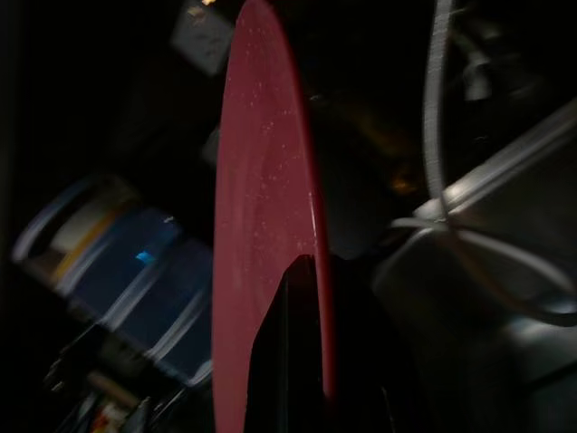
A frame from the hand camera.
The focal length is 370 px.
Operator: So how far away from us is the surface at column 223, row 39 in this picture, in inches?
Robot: Around 18.5 in.
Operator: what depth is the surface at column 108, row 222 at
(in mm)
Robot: Around 629 mm.
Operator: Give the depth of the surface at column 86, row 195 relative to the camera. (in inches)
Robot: Around 24.8 in.
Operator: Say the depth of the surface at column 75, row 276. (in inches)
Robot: Around 23.9 in.
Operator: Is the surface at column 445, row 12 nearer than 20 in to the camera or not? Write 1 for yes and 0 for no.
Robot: 1
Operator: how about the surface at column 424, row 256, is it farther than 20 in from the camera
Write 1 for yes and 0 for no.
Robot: 0
